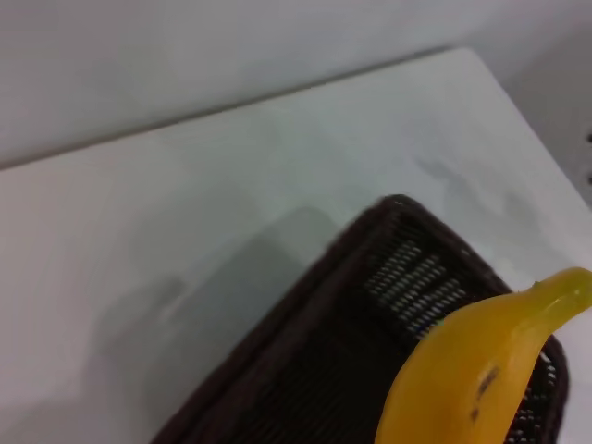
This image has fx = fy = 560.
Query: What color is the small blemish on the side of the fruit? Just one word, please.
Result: Brown
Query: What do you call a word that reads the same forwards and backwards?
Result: A palindrome
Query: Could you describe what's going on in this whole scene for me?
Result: A yellow banana with a greenish tip is in the lower right, over a dark basket with mesh sides. The basket rests on a plain white surface with soft shadows beside it. The picture is a little blurry, and there is a pale wall-like area along the top.
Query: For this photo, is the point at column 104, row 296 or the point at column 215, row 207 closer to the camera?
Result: point at column 104, row 296
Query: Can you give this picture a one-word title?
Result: Banana
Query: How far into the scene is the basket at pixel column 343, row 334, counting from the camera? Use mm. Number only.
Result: 495
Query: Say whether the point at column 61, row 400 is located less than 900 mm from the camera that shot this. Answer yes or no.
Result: yes
